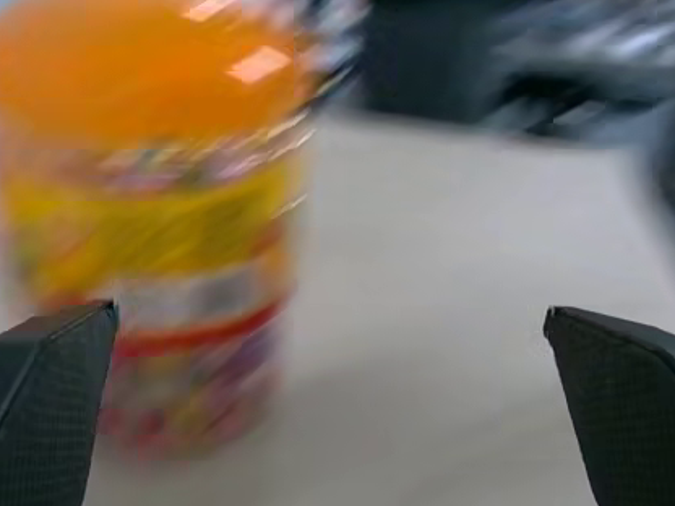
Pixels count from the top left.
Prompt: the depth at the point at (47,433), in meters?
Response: Around 0.070 m

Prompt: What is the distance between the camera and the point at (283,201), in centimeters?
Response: Around 25.7 cm

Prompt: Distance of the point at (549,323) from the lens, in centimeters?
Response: Around 10.9 cm

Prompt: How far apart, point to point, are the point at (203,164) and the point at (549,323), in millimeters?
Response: Around 149 mm

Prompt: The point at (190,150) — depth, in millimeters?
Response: Around 221 mm

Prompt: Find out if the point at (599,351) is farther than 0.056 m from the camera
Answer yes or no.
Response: Yes

